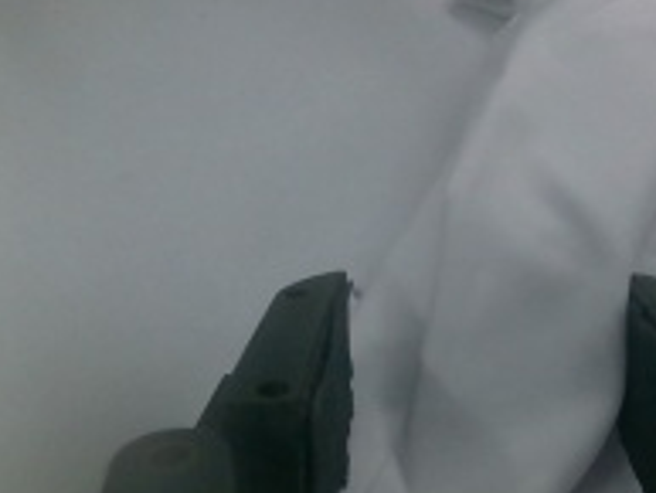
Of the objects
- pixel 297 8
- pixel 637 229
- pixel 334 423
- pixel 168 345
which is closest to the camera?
pixel 334 423

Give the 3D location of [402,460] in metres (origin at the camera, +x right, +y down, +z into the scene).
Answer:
(0.010, 0.028, 0.094)

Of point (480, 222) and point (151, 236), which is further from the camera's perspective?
point (151, 236)

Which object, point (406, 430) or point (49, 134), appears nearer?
point (406, 430)

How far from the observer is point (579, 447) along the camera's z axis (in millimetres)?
89

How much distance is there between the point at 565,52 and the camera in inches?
4.61

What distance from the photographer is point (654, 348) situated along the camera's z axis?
8.2 centimetres

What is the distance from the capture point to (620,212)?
0.330 feet

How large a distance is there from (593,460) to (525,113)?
0.169 feet

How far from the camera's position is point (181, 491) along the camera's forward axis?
63 mm

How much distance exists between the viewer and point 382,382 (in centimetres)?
9.9

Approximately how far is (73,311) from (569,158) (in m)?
0.087

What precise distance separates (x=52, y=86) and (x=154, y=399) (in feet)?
0.226

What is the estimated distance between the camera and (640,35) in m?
0.120

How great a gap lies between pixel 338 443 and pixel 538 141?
0.175ft

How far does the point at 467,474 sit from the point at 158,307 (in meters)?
0.066

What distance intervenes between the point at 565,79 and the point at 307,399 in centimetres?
7.1

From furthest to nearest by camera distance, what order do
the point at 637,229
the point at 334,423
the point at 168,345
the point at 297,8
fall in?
the point at 297,8 → the point at 168,345 → the point at 637,229 → the point at 334,423

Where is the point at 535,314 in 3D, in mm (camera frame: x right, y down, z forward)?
(27, 9, 94)

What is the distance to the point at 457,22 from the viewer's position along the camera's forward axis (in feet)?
0.500

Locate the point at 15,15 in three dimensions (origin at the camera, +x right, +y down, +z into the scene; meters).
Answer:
(-0.064, -0.048, 0.165)

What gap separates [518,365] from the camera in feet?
0.305

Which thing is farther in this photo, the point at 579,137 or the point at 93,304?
the point at 93,304
